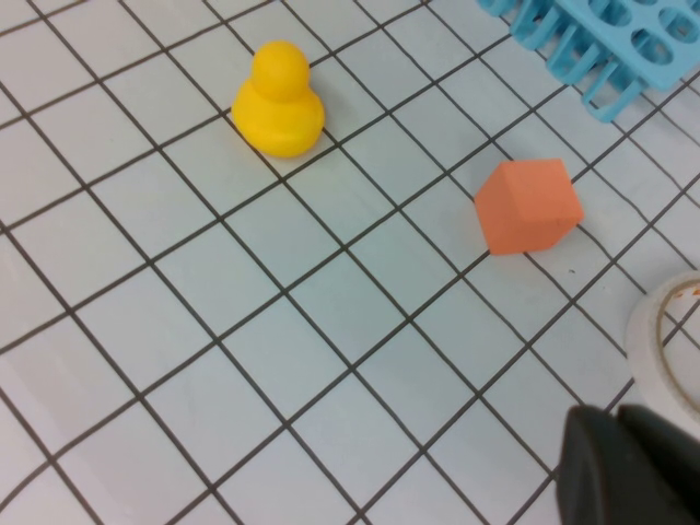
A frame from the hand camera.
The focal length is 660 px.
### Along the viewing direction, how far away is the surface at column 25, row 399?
278 millimetres

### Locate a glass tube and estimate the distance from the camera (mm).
glass tube not found

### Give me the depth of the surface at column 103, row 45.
360 millimetres

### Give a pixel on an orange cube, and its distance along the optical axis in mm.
column 526, row 206, 331 millimetres

